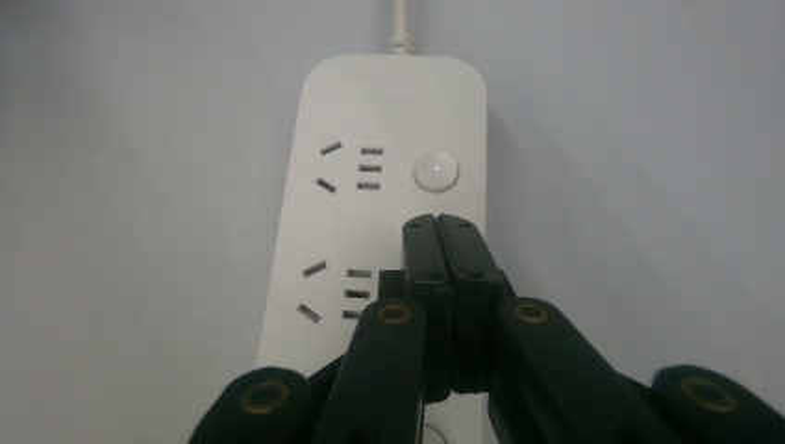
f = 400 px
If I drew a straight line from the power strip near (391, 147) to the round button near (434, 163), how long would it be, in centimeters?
1.6 cm
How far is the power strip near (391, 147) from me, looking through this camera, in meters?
0.138 m
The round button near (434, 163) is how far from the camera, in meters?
0.134 m
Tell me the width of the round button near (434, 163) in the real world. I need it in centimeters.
1.5 cm
